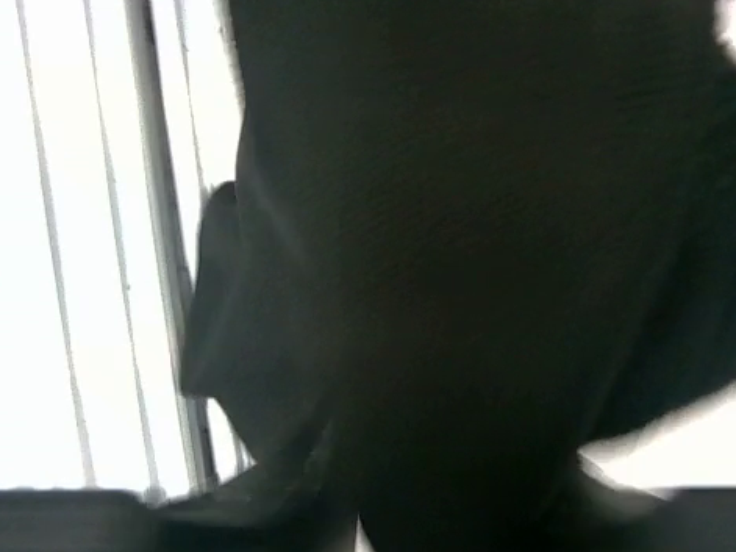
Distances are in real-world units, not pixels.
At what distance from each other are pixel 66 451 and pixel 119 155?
0.455 ft

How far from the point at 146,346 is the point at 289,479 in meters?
0.228

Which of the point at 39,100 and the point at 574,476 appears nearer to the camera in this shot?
the point at 574,476

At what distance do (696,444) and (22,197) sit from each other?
33.5cm

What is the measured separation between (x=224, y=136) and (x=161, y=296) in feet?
0.258

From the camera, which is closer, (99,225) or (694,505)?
(694,505)

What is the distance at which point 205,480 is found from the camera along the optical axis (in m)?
0.291

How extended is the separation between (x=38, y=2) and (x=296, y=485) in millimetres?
295

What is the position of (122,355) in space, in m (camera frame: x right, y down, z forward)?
(-0.113, 0.037, 0.291)

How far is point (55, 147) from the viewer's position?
0.292m

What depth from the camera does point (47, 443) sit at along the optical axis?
29.2cm

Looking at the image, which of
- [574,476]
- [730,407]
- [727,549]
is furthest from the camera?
[730,407]

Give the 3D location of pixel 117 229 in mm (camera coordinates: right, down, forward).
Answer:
(-114, -21, 292)

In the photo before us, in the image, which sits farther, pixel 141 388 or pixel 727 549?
pixel 141 388

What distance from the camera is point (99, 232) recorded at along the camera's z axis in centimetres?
29.1

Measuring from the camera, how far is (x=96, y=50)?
291mm

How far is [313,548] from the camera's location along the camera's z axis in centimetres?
6.9

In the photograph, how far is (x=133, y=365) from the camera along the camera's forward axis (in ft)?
0.956

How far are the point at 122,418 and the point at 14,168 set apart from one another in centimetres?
12.4

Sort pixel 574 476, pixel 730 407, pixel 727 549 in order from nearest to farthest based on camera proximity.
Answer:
pixel 727 549 → pixel 574 476 → pixel 730 407

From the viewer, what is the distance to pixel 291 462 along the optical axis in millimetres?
88

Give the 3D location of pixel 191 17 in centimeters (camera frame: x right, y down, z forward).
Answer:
(-7.9, -11.7, 28.8)

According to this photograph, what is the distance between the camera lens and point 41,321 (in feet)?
0.959
